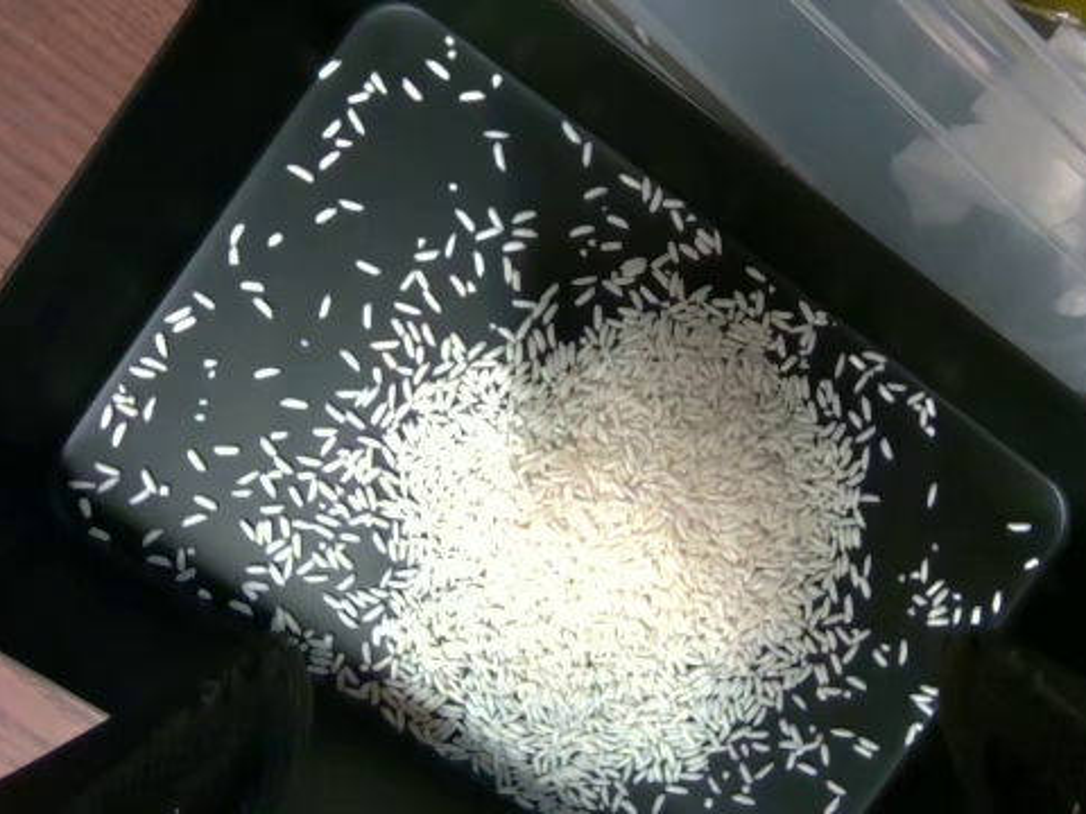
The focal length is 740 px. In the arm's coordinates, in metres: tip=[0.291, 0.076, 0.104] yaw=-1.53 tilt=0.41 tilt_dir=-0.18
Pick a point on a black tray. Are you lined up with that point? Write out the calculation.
Black tray: pixel (12, 579)
Where the gripper would land: (578, 509)
Offset right in the picture ≈ -0.136 m
Offset up in the picture ≈ -0.013 m
Picture right, in the arm's axes = (cos(yaw), sin(yaw)) = (cos(-1.53), sin(-1.53)) = (0.041, -0.999)
Picture up, in the arm's axes = (-sin(yaw), cos(yaw)) = (0.999, 0.041)
Move = offset right * picture right + offset up * picture up = -0.136 * (0.041, -0.999) + (-0.013) * (0.999, 0.041) = (-0.019, 0.135) m
Target = tip + move = (0.291, 0.076) + (-0.019, 0.135) = (0.272, 0.211) m
Distance to move = sqrt((-0.019)^2 + 0.135^2) = 0.136 m
Lined up (within 0.02 m)? 0.136 >= 0.02, so no
